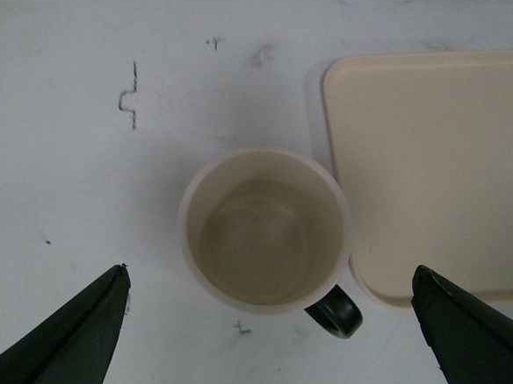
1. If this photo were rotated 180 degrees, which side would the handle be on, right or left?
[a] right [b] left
[b] left
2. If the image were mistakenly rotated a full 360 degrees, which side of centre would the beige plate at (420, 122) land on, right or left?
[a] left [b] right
[b] right
